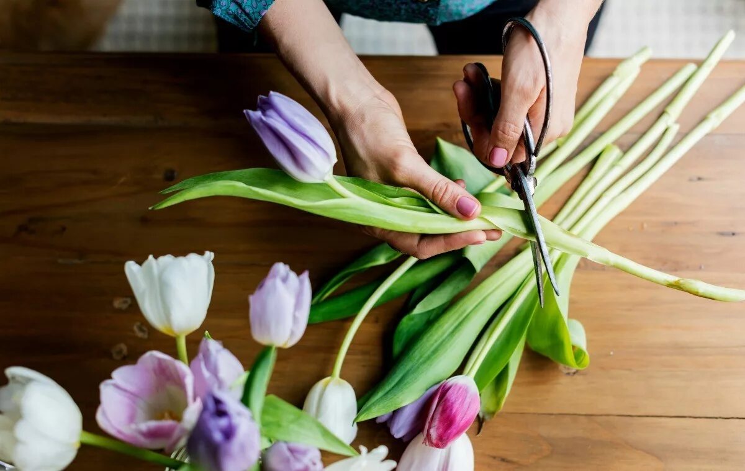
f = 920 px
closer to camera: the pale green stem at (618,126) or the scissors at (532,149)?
The scissors
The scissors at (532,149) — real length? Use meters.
0.210 m
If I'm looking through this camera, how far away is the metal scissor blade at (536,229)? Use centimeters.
64.9 cm
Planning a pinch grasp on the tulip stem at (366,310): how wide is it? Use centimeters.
0.6 cm
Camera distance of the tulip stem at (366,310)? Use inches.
27.6 in
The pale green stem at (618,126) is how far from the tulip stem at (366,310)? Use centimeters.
27.1 cm
